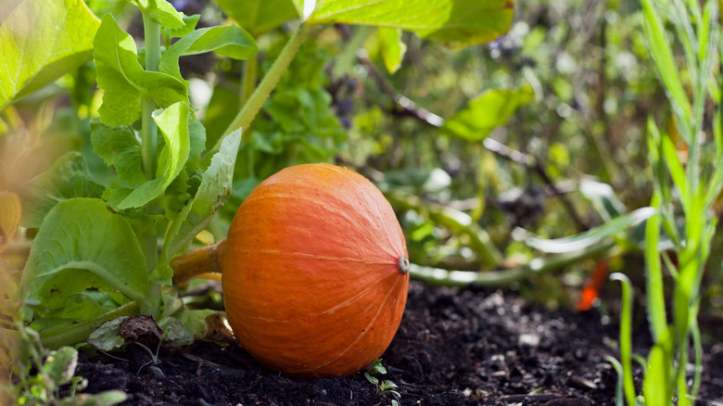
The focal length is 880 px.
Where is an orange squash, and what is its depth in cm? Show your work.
Position in the image: (315, 272)
Endpoints: (313, 375), (317, 164)
Apparent span = √((317 − 313)² + (375 − 164)²) = 211 px
Real span ≈ 17.4 cm
Distance from the camera = focal length × real span / apparent span = 880 × 17.4 / 211 = 72.6 cm
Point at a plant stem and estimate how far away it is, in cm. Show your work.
Position in the image: (150, 152)
Endpoints: (145, 10), (150, 313)
Apparent span = √((150 − 145)² + (313 − 10)²) = 303 px
Real span ≈ 25.2 cm
Distance from the camera = focal length × real span / apparent span = 880 × 25.2 / 303 = 73.2 cm
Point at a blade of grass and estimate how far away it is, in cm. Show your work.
Position in the image: (655, 276)
Endpoints: (653, 195), (655, 341)
Apparent span = √((655 − 653)² + (341 − 195)²) = 146 px
Real span ≈ 10.8 cm
Distance from the camera = focal length × real span / apparent span = 880 × 10.8 / 146 = 65.1 cm
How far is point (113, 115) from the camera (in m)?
0.72
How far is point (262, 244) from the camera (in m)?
0.72
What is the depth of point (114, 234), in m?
0.72
